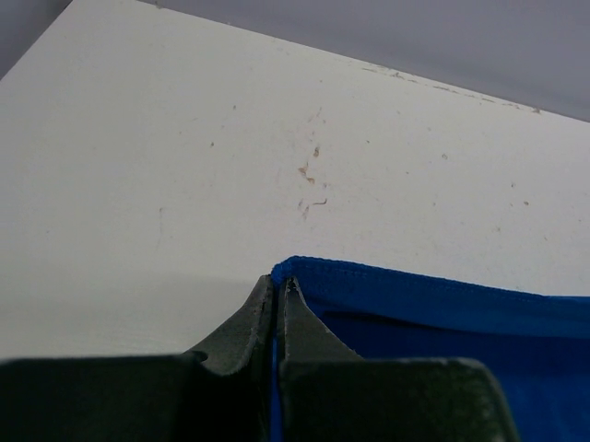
(1) From the viewpoint of this shot, is pixel x=475, y=162 under 61 centimetres away? Reply YES or NO.
Solution: YES
(2) Which sits in front relative to the camera, pixel x=382, y=51 or pixel x=170, y=317?
Solution: pixel x=170, y=317
(3) Pixel x=369, y=205 or pixel x=74, y=303: which one is nearer the camera?
Solution: pixel x=74, y=303
(4) how far away is pixel x=15, y=133 from the camera in this shot
Use cm.
Solution: 30.4 centimetres
(5) the depth at pixel x=335, y=349? Use cm.
Solution: 7.8 centimetres
